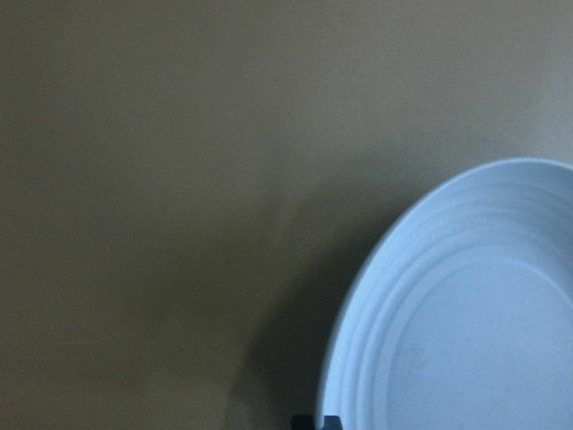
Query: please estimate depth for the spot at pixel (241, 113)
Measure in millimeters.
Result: That's 181 millimeters.
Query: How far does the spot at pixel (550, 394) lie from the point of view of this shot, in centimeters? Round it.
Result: It's 21 centimeters away.
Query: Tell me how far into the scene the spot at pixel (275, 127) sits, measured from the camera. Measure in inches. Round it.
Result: It's 7 inches away.
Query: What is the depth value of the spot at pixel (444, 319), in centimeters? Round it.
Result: That's 20 centimeters.
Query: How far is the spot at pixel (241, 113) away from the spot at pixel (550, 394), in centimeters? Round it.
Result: Close to 21 centimeters.
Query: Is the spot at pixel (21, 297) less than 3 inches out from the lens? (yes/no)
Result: no
